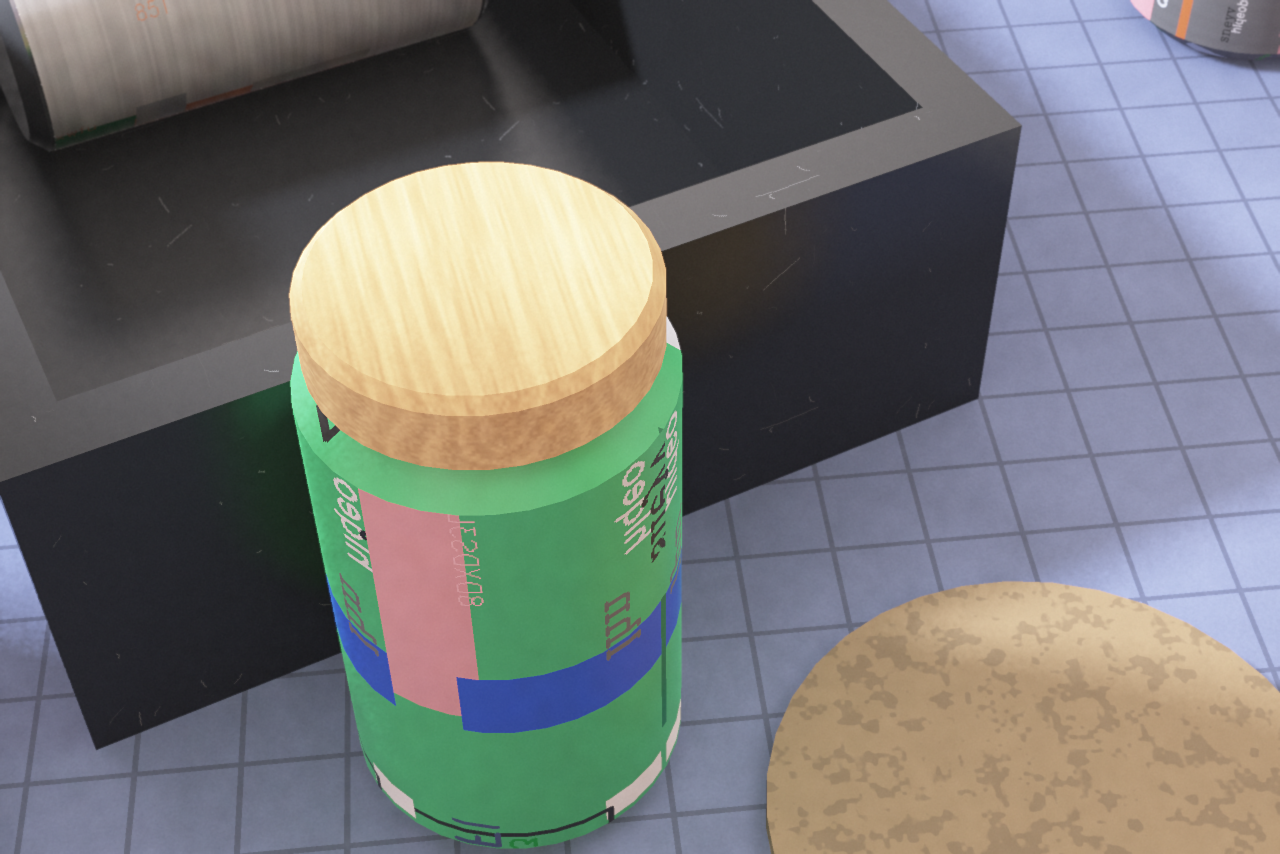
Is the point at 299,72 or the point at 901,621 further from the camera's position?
the point at 299,72

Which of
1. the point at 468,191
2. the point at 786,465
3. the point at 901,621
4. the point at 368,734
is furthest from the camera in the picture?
the point at 786,465

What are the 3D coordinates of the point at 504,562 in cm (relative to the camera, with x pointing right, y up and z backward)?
(-2.0, -2.0, -28.7)

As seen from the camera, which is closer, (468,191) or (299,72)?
(468,191)

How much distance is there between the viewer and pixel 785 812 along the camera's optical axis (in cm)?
35.0

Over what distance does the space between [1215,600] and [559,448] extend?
0.172 meters

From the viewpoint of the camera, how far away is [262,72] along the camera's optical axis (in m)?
0.481

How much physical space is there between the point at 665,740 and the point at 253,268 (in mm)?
173

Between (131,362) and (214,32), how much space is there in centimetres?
8.5

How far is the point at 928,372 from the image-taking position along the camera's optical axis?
413mm

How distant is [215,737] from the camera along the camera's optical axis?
14.48 inches

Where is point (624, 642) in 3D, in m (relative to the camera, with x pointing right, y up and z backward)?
(-0.003, -0.035, -0.314)

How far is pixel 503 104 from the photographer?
1.642 ft

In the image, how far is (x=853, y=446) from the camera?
1.370ft

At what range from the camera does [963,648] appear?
1.231 ft

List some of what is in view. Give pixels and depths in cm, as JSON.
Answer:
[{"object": "jar", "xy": [497, 494], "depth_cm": 27.9}]

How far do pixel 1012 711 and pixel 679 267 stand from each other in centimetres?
10.5

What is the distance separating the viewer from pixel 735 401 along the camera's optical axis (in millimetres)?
388
